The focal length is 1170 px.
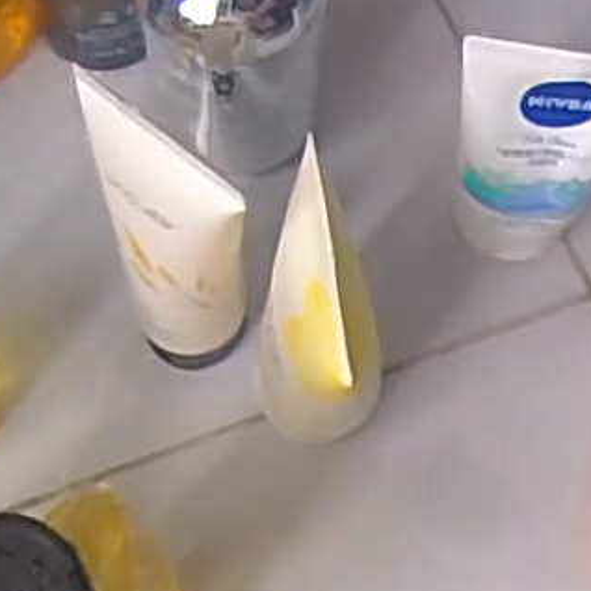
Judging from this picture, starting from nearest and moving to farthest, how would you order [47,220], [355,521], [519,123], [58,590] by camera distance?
[58,590] < [519,123] < [355,521] < [47,220]

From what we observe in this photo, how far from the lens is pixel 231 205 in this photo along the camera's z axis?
33.4cm

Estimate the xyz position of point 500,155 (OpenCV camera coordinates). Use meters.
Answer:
(0.077, -0.053, 0.441)

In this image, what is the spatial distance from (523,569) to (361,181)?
0.559ft

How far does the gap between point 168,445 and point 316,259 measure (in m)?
0.160

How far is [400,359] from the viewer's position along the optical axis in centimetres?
49.6

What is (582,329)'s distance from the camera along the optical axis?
1.644ft

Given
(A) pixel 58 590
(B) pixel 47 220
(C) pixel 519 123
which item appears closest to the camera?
(A) pixel 58 590

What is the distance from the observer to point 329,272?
1.123 feet

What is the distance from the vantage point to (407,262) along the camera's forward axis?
507mm

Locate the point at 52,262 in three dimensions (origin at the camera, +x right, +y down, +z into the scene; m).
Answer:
(-0.109, -0.014, 0.522)

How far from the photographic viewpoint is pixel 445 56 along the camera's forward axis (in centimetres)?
53.9

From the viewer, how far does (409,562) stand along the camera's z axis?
468mm

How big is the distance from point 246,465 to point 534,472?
0.113 meters

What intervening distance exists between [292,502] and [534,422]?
102 mm

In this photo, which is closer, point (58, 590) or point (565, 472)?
point (58, 590)

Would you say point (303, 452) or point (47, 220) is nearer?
point (303, 452)

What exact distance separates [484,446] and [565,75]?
15.8 cm

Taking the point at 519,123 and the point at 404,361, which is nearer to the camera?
the point at 519,123

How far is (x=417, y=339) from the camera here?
1.633 ft

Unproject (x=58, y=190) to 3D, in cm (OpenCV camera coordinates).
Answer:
(-10.9, -4.8, 53.2)

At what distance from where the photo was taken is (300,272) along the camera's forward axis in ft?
1.186

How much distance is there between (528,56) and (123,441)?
220mm
